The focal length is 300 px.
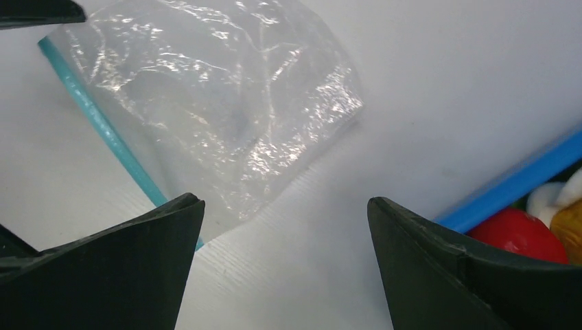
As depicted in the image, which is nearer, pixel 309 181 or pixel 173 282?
pixel 173 282

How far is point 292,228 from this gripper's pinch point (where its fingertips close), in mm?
212

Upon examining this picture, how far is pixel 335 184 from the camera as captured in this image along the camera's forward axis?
361 millimetres

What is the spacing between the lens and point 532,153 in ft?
1.209

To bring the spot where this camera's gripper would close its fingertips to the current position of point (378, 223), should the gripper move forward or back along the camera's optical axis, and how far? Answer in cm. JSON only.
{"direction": "back", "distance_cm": 1.8}

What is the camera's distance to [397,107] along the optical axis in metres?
0.375

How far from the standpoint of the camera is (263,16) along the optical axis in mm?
389

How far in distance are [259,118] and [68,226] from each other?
0.861 ft

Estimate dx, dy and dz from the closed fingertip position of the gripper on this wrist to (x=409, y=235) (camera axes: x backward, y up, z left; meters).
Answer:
(0.051, -0.006, -0.043)

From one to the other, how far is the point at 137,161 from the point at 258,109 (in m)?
0.161

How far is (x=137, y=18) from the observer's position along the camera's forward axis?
1.267ft

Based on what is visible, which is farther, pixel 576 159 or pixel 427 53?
pixel 427 53

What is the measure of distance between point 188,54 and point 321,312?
357 mm

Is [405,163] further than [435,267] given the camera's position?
Yes

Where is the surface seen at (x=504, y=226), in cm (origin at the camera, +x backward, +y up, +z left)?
(-23.3, -5.0, -17.1)

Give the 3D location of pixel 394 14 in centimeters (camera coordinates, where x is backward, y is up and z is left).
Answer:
(-39.1, 19.8, -14.1)

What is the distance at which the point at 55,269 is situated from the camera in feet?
0.186

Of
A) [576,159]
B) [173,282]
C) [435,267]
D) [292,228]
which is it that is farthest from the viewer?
[292,228]

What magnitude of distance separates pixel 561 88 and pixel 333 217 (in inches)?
13.44

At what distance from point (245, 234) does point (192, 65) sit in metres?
0.223

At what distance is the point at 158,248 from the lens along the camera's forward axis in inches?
3.91

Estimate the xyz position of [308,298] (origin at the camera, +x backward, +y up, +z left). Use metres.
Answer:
(-0.343, -0.156, -0.023)

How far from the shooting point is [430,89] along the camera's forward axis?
37.8 cm

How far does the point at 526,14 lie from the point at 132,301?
0.532m

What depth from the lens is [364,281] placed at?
1.136ft

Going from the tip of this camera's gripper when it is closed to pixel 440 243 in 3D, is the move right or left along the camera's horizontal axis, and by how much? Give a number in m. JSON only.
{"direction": "right", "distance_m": 0.046}

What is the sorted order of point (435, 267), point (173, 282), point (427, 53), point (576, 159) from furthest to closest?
point (427, 53)
point (576, 159)
point (173, 282)
point (435, 267)
